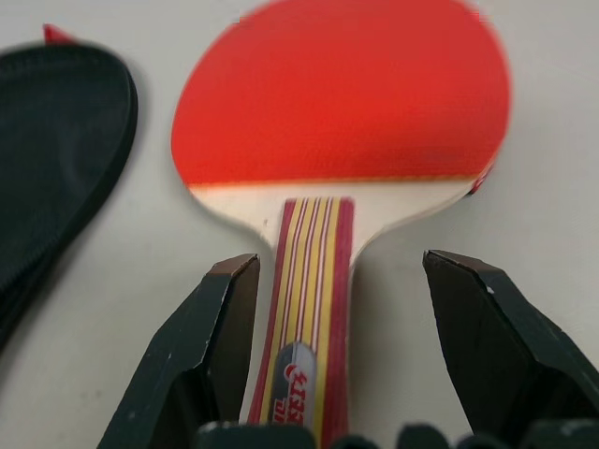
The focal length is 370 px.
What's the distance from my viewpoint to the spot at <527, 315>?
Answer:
around 6.8 cm
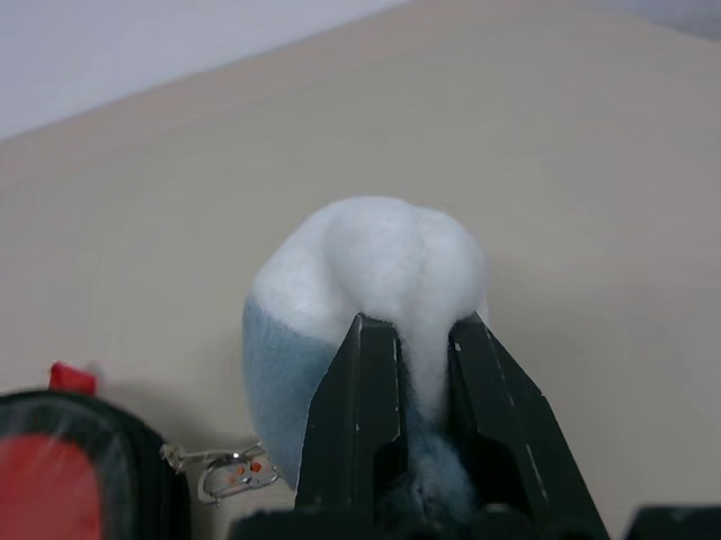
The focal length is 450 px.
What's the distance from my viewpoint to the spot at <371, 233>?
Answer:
around 8.9 cm
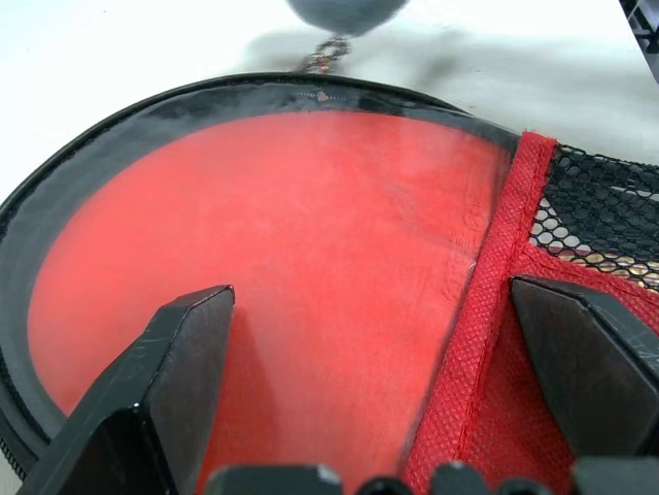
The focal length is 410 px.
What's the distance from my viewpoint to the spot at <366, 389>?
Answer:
around 9.6 cm
